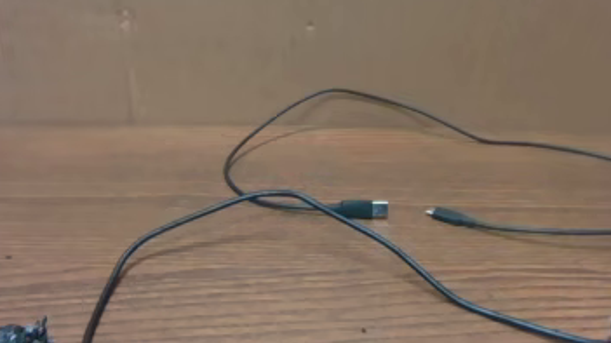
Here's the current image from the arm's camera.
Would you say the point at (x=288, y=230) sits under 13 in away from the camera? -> Nope.
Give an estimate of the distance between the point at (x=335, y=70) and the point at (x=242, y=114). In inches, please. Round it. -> 4 in.
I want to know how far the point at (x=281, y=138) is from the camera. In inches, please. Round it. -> 24 in.
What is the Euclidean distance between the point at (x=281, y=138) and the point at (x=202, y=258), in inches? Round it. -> 9 in.
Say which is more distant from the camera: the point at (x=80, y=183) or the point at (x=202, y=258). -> The point at (x=80, y=183).
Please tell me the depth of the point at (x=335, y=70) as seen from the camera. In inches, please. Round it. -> 24 in.
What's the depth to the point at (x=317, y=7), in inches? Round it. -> 23 in.
